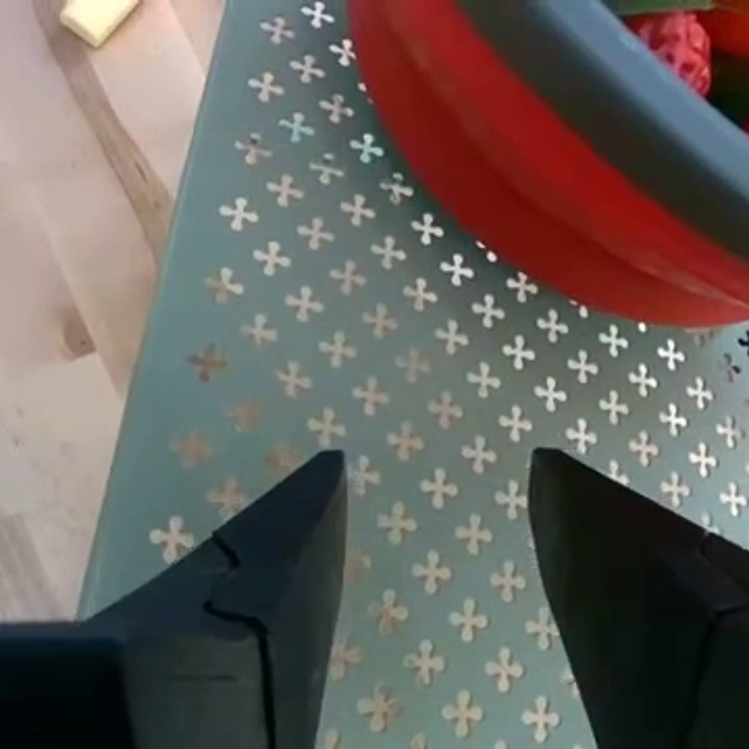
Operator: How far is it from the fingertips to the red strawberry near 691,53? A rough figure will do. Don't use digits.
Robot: seven centimetres
